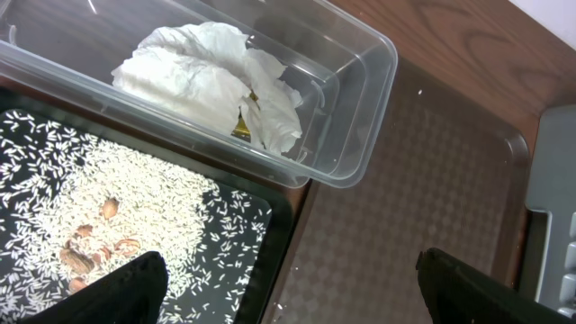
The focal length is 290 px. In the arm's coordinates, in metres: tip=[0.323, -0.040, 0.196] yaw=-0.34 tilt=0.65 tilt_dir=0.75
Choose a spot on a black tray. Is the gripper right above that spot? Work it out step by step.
Black tray: at (13, 102)
Spot straight below the gripper: (220, 217)
Error right in the image ≈ -0.172 m
Error up in the image ≈ 0.096 m
Image right, in the arm's axes = (cos(yaw), sin(yaw)) = (cos(-0.34), sin(-0.34)) = (0.943, -0.333)
Image up, in the arm's axes = (-sin(yaw), cos(yaw)) = (0.333, 0.943)
Move = error right · image right + error up · image up = -0.172 · (0.943, -0.333) + 0.096 · (0.333, 0.943) = (-0.130, 0.148) m
Goal = tip + move = (0.323, -0.040) + (-0.130, 0.148) = (0.193, 0.108) m
Distance to move = √((-0.130)² + 0.148²) = 0.197 m
Lined up (within 0.02 m)? 0.197 ≥ 0.02, so no
